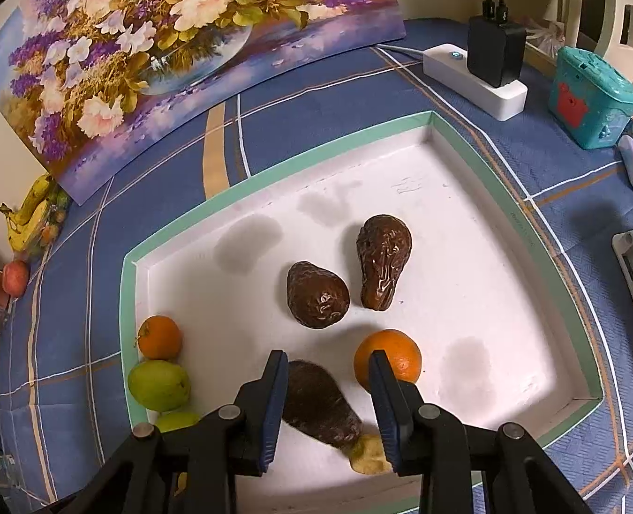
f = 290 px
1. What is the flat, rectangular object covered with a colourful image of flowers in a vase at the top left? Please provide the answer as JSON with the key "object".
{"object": "floral painting"}
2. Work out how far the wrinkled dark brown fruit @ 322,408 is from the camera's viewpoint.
5.0 inches
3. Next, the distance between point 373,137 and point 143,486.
9.1 inches
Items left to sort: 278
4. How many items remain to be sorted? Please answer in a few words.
278 items
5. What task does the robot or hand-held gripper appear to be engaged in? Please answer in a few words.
Picking or sorting fruit in a tray.
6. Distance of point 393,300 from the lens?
6.6 inches
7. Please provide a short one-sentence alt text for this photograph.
A black two-fingered gripper reaches over a white tray with a green rim that holds assorted fruit.
